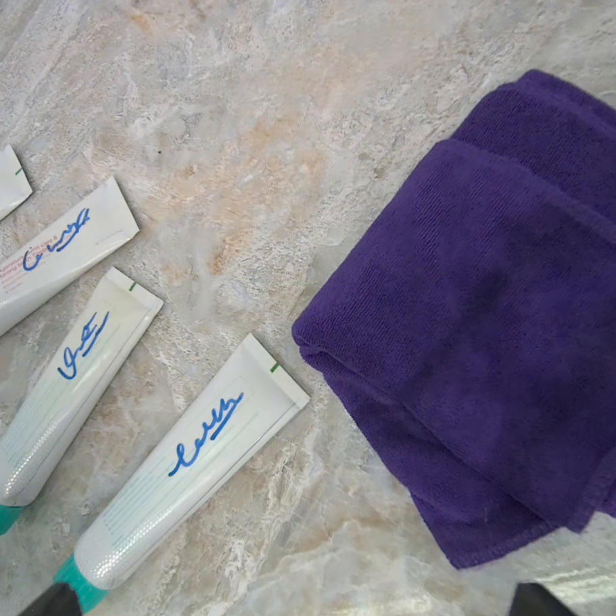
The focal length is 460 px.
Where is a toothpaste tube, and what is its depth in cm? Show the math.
Pixel: (97, 224)
Opposite edges: (11, 256), (45, 301)
Size in the image = sqrt((45 - 11)**2 + (301 - 256)**2) = 56 px
Physical size ~ 3.6 cm
Distance = focal length * physical size / size in the image = 460 * 3.6 / 56 = 29.6 cm
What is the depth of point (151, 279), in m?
0.286
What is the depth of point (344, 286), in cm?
21.8
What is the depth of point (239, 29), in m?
0.297
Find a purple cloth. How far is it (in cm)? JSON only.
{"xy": [526, 349], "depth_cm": 19.3}
